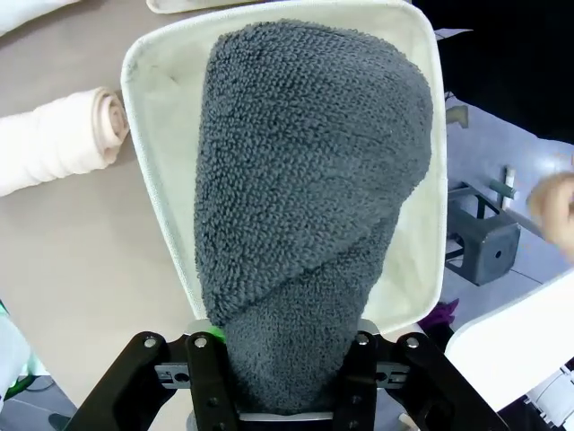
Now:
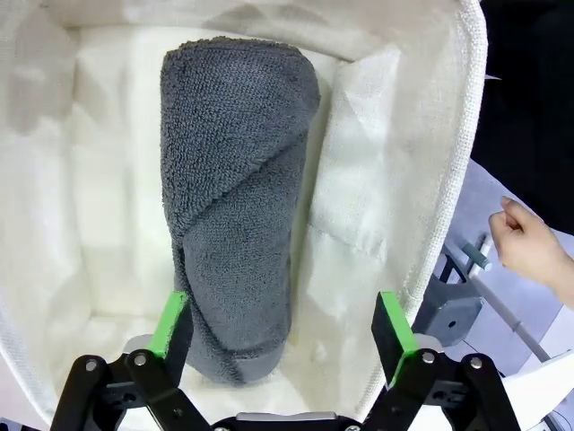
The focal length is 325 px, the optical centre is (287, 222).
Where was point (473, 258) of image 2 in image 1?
[501, 192]
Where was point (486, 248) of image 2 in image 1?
[510, 179]
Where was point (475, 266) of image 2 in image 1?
[505, 199]
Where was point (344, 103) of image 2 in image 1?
hidden
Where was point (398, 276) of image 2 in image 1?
[431, 174]
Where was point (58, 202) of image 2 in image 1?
[193, 198]
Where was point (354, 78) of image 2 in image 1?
hidden
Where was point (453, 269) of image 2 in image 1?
[486, 206]
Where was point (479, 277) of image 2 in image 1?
[511, 208]
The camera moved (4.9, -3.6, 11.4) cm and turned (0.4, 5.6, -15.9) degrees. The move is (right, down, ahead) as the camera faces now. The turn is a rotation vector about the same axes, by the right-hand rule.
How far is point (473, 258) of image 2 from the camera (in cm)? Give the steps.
Same point in image 1: (501, 192)
Lens distortion: too large to triangulate
Estimated depth ≈ 150.0 cm
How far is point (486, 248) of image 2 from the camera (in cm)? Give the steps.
Same point in image 1: (510, 179)
Lens distortion: too large to triangulate
Estimated depth ≈ 153.5 cm
